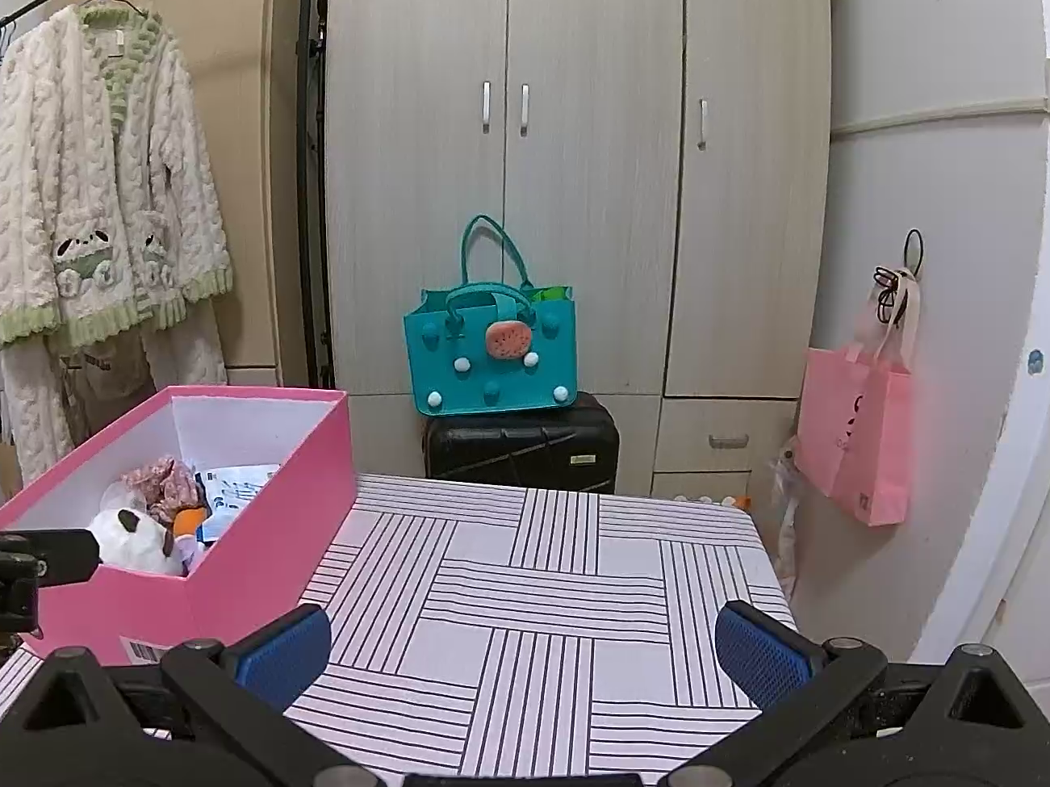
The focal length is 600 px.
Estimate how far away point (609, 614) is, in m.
0.44
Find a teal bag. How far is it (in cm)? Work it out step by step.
Pixel: (483, 345)
Edges: (404, 320), (574, 307)
Size in pixels = sqrt((574 - 404)**2 + (320 - 307)**2) = 170 px
Real size ~ 29.6 cm
Distance from the camera = focal length * real size / size in pixels = 600 * 29.6 / 170 = 104.5 cm
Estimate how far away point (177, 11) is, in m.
0.90
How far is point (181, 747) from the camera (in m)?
0.06
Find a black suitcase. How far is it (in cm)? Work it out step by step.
Pixel: (569, 447)
Edges: (425, 430), (619, 444)
Size in pixels = sqrt((619 - 425)**2 + (444 - 430)**2) = 195 px
Real size ~ 35.6 cm
Distance from the camera = focal length * real size / size in pixels = 600 * 35.6 / 195 = 109.5 cm
